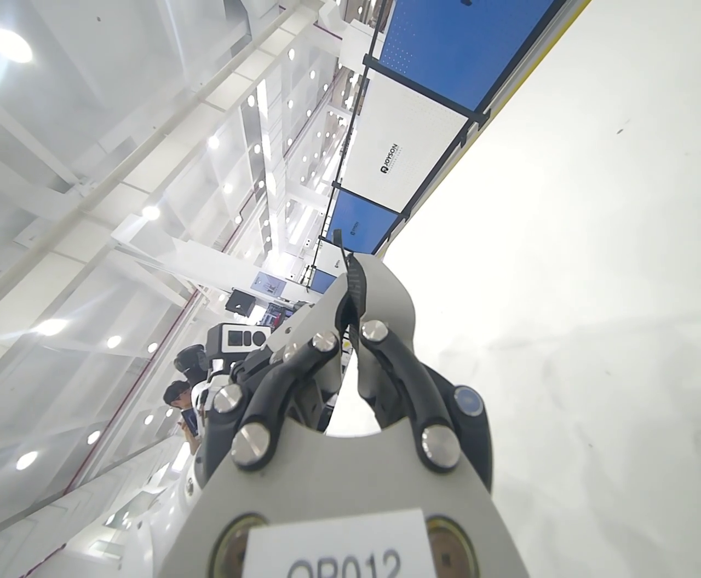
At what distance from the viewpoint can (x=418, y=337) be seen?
0.317 metres

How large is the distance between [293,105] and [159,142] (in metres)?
3.263

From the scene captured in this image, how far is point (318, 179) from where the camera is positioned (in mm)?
6367

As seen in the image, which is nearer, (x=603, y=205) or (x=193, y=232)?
(x=603, y=205)

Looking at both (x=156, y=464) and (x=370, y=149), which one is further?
(x=156, y=464)

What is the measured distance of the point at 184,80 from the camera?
12.902ft

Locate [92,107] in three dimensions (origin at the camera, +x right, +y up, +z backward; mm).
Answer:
(-3391, 2155, -3073)

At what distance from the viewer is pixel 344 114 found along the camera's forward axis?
6303mm

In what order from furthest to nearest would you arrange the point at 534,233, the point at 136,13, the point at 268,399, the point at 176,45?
the point at 176,45
the point at 136,13
the point at 534,233
the point at 268,399

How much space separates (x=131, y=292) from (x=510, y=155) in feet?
18.805

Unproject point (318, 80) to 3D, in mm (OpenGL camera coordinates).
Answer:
(-934, 4860, -6101)

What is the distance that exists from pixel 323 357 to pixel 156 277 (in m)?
5.765

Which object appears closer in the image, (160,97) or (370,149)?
(370,149)

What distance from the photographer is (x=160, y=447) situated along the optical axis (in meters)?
5.088

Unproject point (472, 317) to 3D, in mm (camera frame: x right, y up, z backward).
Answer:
(110, -38, -232)

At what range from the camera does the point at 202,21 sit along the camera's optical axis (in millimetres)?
3792

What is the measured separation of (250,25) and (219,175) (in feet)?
9.127

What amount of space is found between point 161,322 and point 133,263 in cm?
167.6

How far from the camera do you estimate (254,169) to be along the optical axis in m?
5.755

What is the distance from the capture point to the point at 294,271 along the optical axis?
620.1cm

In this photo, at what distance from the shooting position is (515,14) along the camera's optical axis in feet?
4.929

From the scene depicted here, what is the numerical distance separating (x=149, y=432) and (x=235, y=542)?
7.554m

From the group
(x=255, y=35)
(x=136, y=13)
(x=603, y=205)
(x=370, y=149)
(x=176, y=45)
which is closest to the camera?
(x=603, y=205)
